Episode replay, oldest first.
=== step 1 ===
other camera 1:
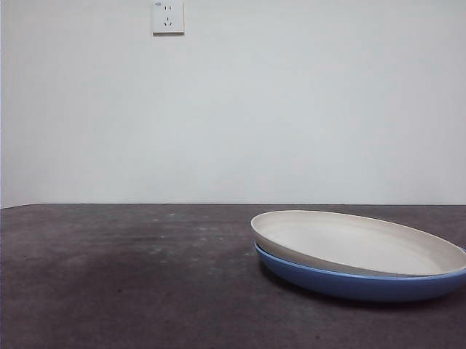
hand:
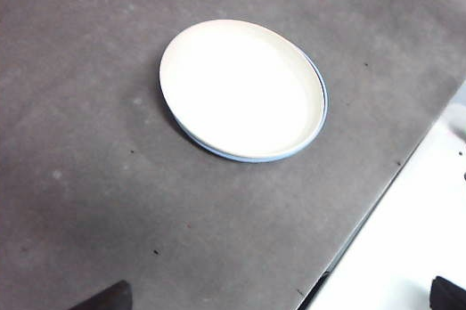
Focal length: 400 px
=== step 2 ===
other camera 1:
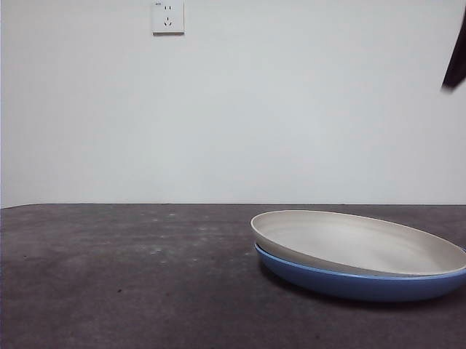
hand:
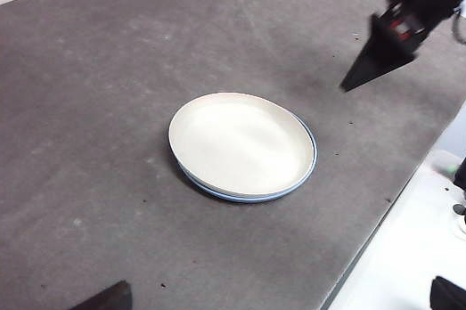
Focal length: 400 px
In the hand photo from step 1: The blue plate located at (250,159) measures twenty-one centimetres across.
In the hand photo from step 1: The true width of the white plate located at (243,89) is twenty-one centimetres.
